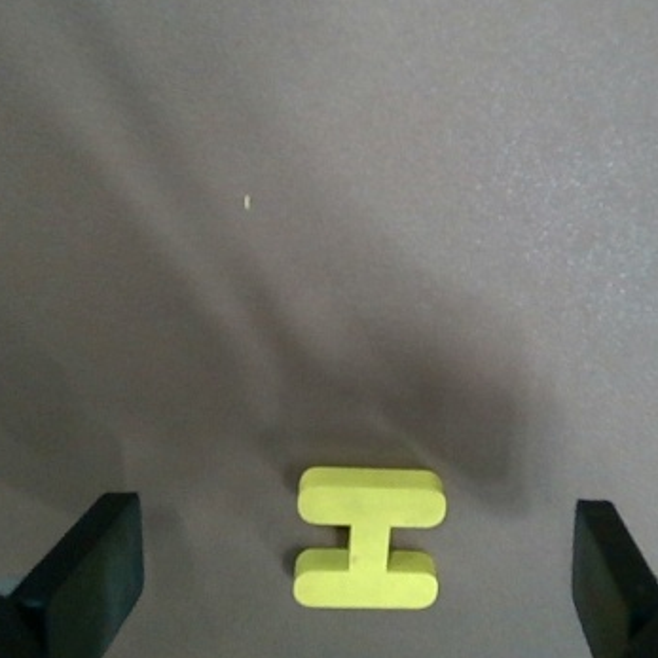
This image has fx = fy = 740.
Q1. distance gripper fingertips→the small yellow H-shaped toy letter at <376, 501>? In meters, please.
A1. Close to 0.016 meters.

